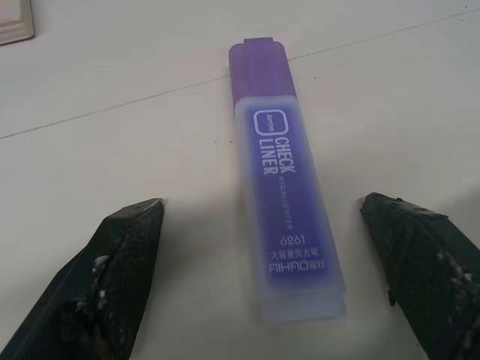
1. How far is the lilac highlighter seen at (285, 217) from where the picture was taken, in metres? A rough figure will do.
0.09 metres
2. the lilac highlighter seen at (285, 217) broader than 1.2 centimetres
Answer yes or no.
Yes
